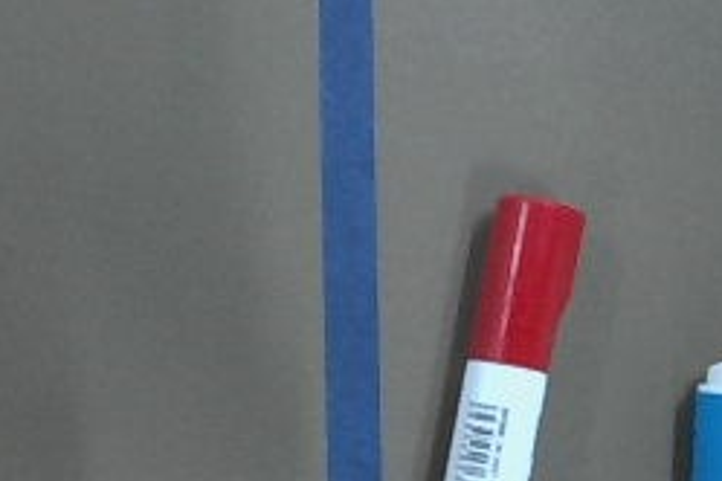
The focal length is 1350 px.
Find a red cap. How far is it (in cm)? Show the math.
Location: (534, 236)
Edges: (511, 362), (544, 201)
Apparent span = √((544 - 511)² + (362 - 201)²) = 164 px
Actual span ≈ 3.0 cm
Depth = focal length · actual span / apparent span = 1350 · 3.0 / 164 = 24.7 cm
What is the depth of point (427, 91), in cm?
25.3
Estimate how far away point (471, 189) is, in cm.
25.4
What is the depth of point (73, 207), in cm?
23.6
